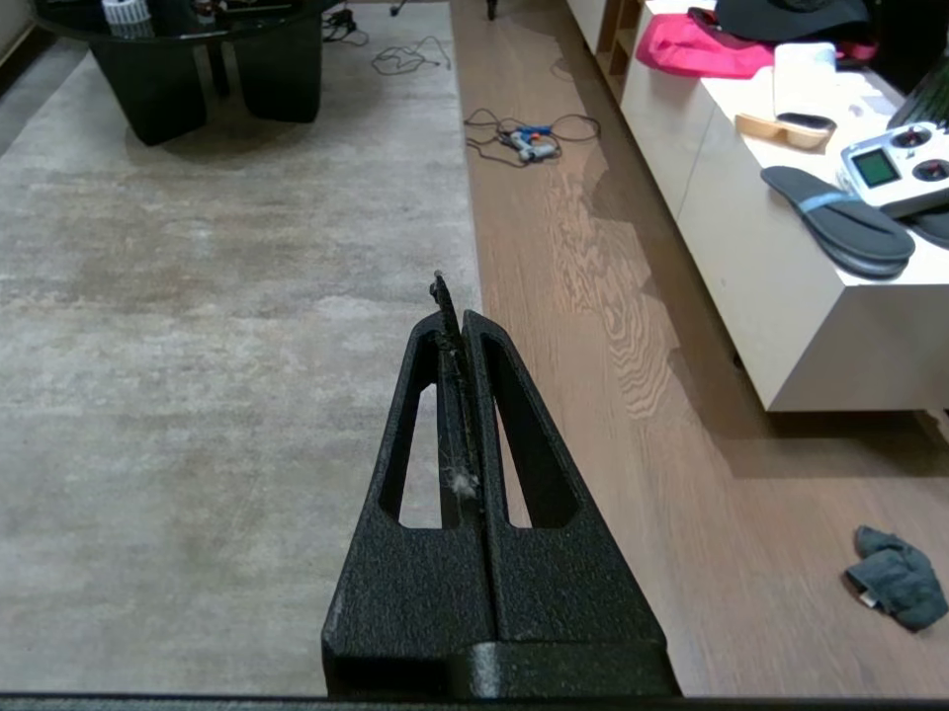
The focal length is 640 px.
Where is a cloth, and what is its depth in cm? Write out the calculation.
Position in the image: (897, 588)
Edges: (877, 610), (916, 548)
Apparent size = sqrt((916 - 877)^2 + (610 - 548)^2) = 73 px
Actual size ≈ 11.3 cm
Distance = focal length * actual size / apparent size = 640 * 11.3 / 73 = 99.1 cm
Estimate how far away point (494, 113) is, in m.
2.081
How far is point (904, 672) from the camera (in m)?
0.935
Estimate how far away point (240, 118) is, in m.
2.071
